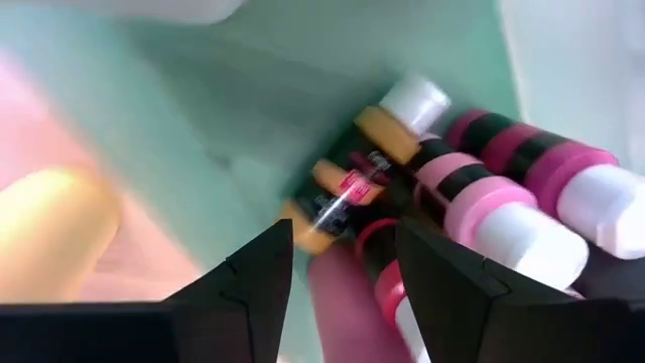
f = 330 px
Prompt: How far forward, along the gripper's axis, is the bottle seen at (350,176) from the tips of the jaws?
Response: The axial distance from the jaws to the bottle seen at (350,176) is 4.9 cm.

